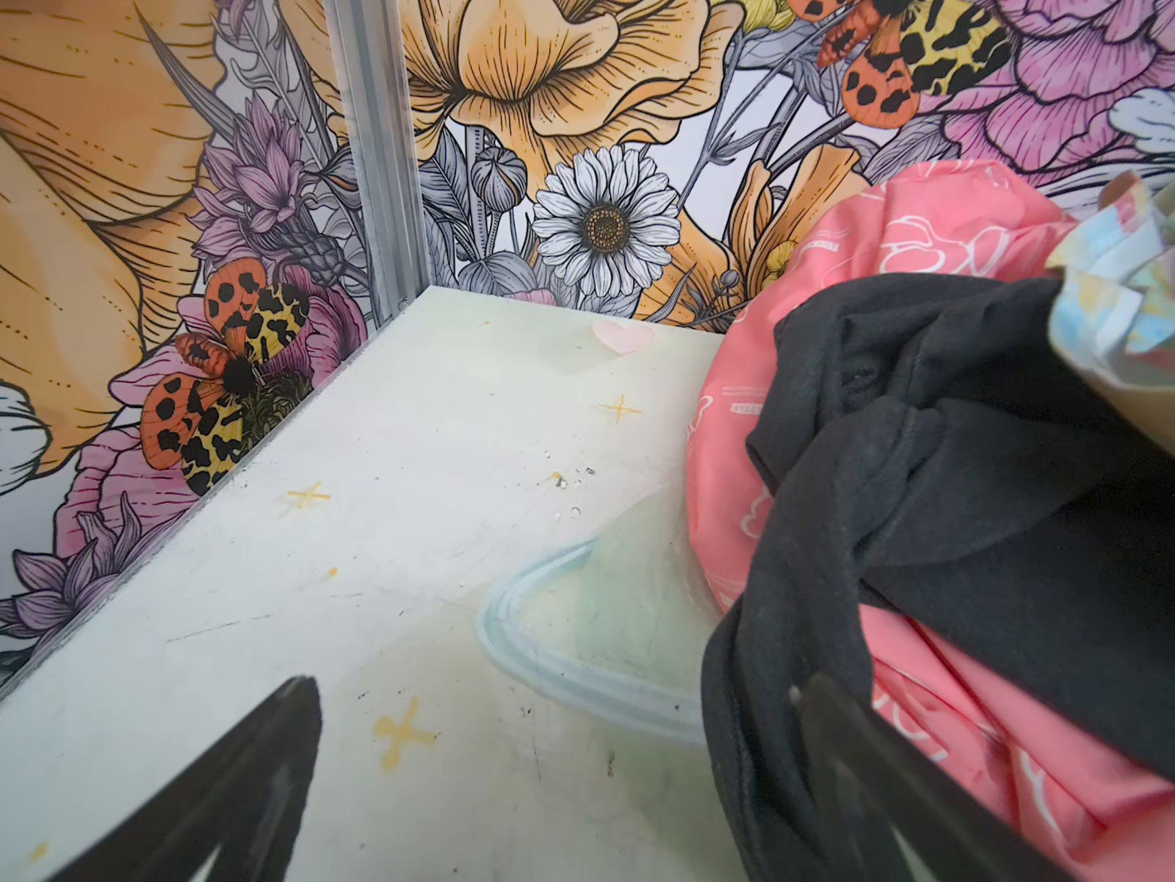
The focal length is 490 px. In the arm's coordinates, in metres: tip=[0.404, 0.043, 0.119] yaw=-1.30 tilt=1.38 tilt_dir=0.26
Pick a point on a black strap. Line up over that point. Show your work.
Black strap: pixel (754, 725)
Going straight down, the gripper lands at: (545, 877)
Offset right in the picture ≈ 0.052 m
Offset up in the picture ≈ 0.012 m
Picture right, in the arm's axes = (cos(yaw), sin(yaw)) = (cos(-1.30), sin(-1.30)) = (0.267, -0.964)
Picture up, in the arm's axes = (-sin(yaw), cos(yaw)) = (0.964, 0.267)
Move = offset right × picture right + offset up × picture up = 0.052 × (0.267, -0.964) + 0.012 × (0.964, 0.267) = (0.025, -0.047) m
New position = tip + move = (0.404, 0.043) + (0.025, -0.047) = (0.429, -0.004) m
Length of the move = √(0.025² + (-0.047)²) = 0.053 m
Lined up before moving (within 0.02 m)? 0.053 ≥ 0.02, so no
